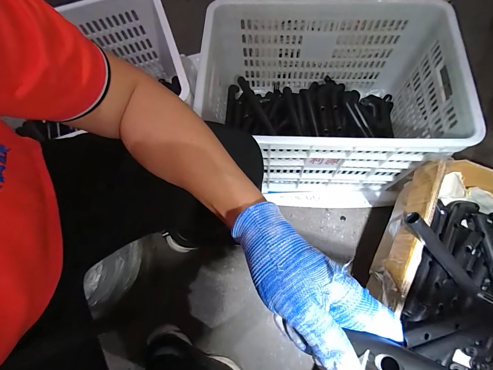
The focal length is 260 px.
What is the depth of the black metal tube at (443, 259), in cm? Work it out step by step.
Edges: (407, 214), (475, 296)
Real size ≈ 18.1 cm
Size in the image = √((475 − 407)² + (296 − 214)²) = 107 px
Distance = focal length × real size ÷ size in the image = 260 × 18.1 ÷ 107 = 44.0 cm
